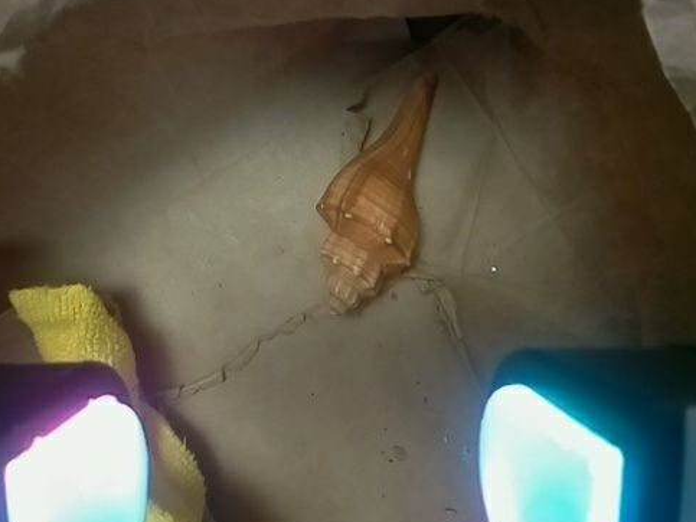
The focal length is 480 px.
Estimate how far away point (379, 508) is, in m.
0.163
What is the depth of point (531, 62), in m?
0.150
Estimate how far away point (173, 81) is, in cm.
15.4
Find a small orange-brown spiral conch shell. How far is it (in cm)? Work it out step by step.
Location: (371, 206)
Edge pixels: (328, 187), (414, 197)
Size in pixels = √((414 − 328)² + (197 − 187)²) = 87 px
Actual size ≈ 2.7 cm
Distance = focal length × actual size / size in pixels = 480 × 2.7 / 87 = 14.9 cm
